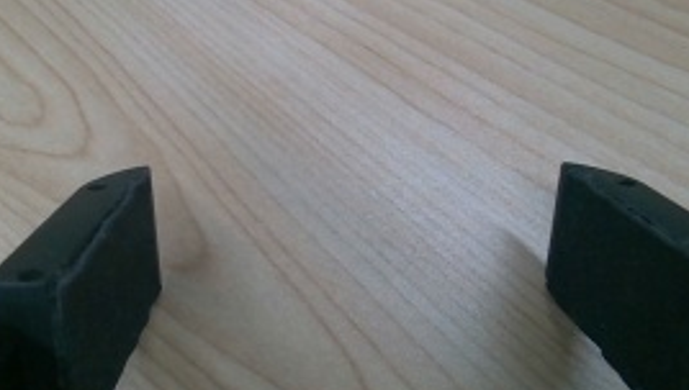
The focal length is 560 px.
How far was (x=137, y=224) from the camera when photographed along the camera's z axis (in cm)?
8.0

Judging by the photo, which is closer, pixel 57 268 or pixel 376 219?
pixel 57 268

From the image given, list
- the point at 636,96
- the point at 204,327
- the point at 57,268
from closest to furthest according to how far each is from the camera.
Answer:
the point at 57,268
the point at 204,327
the point at 636,96

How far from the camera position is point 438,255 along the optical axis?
109 millimetres

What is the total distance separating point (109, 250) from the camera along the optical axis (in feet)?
0.232

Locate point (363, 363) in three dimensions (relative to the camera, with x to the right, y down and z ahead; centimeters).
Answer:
(0.3, 2.9, 10.0)

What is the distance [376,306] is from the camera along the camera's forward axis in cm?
10.4

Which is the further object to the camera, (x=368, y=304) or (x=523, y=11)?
(x=523, y=11)

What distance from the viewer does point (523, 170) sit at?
11.9cm

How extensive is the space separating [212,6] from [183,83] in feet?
0.079

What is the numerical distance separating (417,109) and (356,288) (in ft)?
0.141

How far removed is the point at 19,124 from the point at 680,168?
0.141 metres

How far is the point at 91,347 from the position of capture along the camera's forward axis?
0.215 feet

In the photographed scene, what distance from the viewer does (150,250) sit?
8.6 cm

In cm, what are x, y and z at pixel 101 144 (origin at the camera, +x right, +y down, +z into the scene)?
(-5.2, -1.1, 11.5)

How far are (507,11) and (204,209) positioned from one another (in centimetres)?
8.8

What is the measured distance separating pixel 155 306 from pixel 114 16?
7.4 cm

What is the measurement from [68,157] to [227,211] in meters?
0.037

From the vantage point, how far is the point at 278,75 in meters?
0.126

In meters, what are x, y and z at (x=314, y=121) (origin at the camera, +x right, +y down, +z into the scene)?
(-0.007, -0.016, 0.121)

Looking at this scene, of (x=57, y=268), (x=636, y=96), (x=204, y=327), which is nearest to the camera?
(x=57, y=268)

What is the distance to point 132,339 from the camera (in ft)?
0.258

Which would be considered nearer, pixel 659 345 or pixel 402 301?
pixel 659 345
